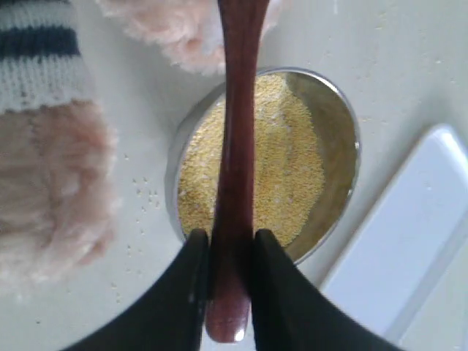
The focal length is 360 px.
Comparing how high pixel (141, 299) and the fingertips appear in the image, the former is lower.
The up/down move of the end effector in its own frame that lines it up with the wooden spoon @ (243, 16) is 7 centimetres up.
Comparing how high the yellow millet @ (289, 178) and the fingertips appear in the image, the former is higher.
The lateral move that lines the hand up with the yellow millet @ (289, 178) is 4 centimetres to the right.
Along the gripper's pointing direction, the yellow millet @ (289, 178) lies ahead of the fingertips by 14 centimetres.
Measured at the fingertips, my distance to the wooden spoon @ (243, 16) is 7 centimetres.
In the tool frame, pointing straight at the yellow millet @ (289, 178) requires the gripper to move down.
